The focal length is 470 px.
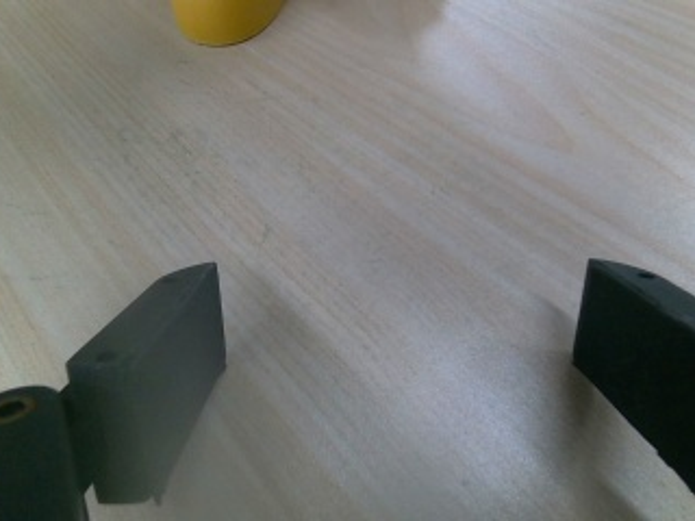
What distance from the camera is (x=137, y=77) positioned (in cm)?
15.2

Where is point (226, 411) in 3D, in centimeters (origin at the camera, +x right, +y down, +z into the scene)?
(-2.6, 3.2, 10.1)

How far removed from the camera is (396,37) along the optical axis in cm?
15.8

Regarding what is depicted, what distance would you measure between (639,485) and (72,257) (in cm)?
13.8

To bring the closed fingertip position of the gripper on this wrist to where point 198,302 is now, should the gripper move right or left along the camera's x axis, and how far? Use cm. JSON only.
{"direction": "left", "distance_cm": 3.6}

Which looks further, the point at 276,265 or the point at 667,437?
the point at 276,265

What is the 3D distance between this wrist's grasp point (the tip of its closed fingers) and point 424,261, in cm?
1.1

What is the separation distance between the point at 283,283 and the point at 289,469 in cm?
4.2

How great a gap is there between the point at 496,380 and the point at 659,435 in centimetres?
3.5

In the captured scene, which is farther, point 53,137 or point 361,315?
point 53,137

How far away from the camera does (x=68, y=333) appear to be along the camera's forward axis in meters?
0.111

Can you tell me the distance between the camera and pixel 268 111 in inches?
5.63

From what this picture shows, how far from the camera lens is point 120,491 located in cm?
6.3

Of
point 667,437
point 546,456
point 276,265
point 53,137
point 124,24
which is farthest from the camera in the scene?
point 124,24

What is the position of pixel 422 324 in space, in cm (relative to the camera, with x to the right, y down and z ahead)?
(1.7, 1.5, 10.9)

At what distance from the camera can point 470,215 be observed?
123 mm

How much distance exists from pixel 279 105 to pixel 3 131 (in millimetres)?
83

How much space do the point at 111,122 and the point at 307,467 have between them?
4.52 inches

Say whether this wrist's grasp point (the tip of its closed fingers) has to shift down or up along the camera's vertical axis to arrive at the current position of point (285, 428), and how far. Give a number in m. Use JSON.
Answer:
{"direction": "down", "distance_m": 0.029}

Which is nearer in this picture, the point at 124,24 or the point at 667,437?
the point at 667,437

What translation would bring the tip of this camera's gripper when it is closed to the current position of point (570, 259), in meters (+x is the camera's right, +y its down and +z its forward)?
(0.044, -0.007, 0.004)

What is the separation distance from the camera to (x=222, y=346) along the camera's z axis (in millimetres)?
107

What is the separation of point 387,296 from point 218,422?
0.047 meters

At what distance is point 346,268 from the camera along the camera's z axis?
0.383ft

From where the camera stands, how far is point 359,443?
97 mm

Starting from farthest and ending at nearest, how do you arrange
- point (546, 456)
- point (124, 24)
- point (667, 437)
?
point (124, 24) > point (546, 456) > point (667, 437)

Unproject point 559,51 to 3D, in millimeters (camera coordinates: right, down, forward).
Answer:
(70, -69, 153)
